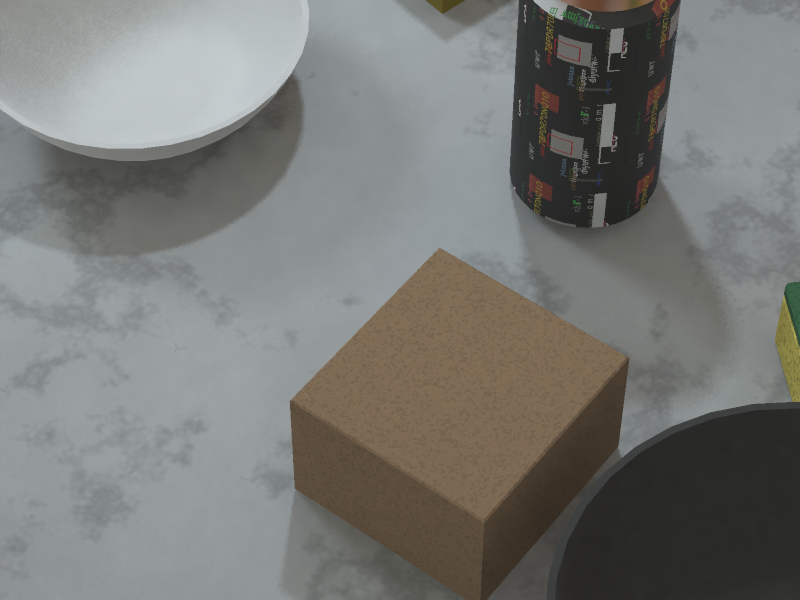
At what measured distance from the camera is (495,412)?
0.904 m

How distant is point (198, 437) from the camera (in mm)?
970

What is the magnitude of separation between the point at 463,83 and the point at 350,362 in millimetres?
216

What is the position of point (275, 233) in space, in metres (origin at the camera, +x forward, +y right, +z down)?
(1.037, -0.053, -0.028)

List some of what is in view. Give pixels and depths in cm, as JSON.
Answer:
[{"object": "bowl", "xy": [144, 70], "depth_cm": 109.1}]

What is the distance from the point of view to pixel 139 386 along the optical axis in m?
0.986

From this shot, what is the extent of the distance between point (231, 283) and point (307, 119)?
0.098 meters

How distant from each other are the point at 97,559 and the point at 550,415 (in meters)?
0.184

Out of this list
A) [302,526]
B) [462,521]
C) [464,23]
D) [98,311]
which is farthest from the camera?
[464,23]

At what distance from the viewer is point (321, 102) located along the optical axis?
1.084m

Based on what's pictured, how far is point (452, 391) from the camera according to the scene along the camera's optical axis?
35.84 inches

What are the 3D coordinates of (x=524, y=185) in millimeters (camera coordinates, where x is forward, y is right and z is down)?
(1031, 53, -49)

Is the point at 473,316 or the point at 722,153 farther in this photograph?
the point at 722,153

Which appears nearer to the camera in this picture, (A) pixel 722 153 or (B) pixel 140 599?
(B) pixel 140 599

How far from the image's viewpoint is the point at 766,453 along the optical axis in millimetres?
917

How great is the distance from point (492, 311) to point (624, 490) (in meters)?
0.089

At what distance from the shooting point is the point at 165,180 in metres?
1.055

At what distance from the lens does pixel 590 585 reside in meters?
0.888
